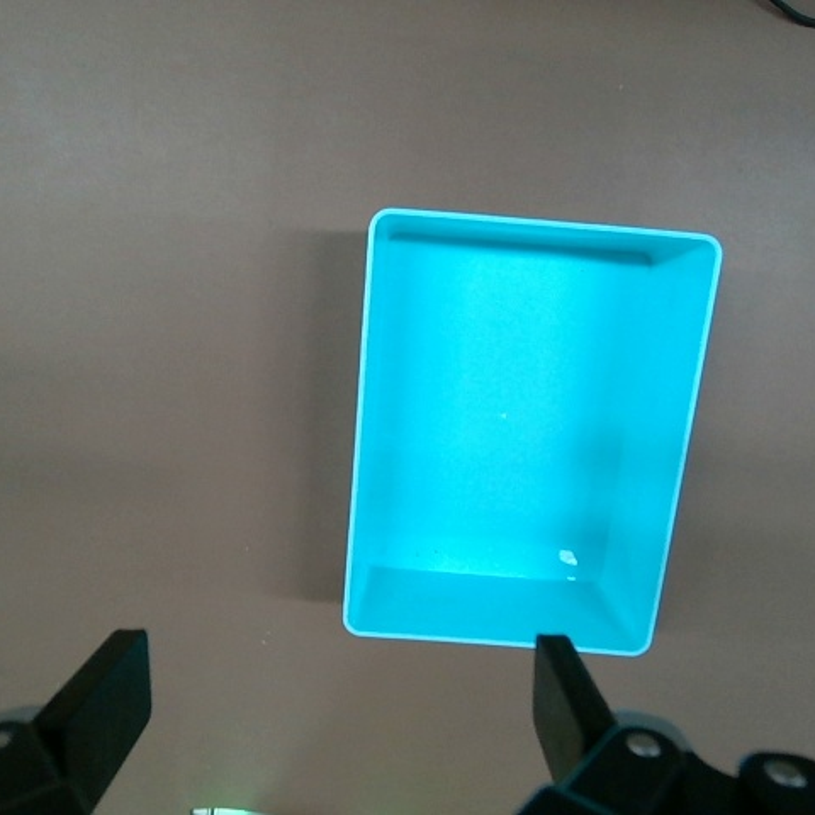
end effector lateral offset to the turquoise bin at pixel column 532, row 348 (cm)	right 13.5
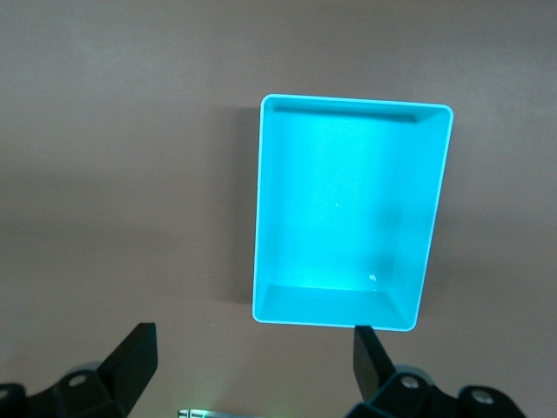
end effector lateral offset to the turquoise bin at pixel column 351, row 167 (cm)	right 12.7
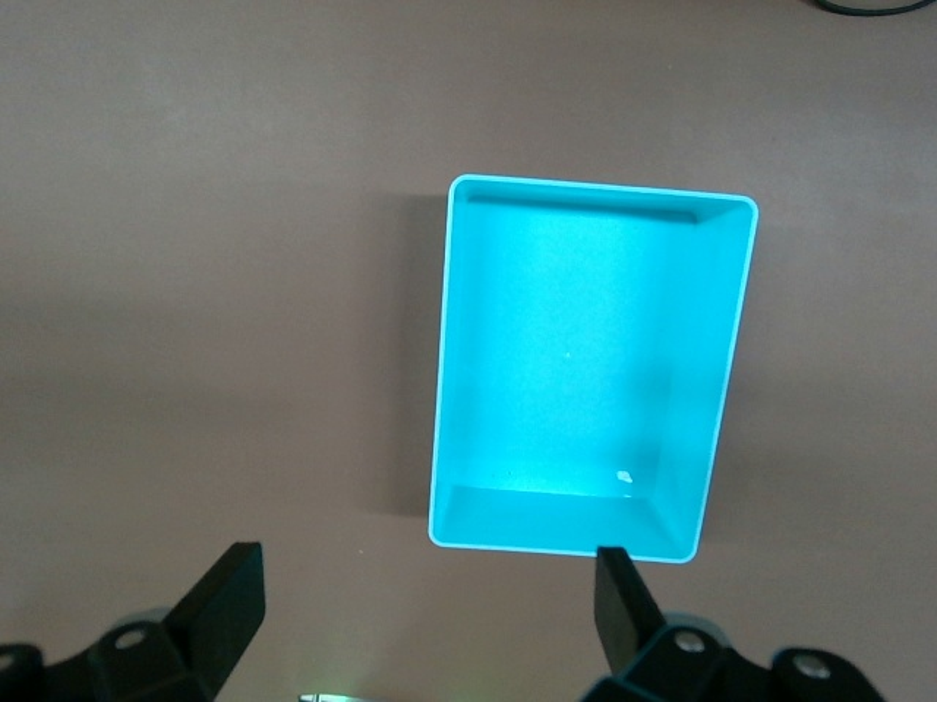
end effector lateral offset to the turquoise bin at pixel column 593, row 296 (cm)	right 13.3
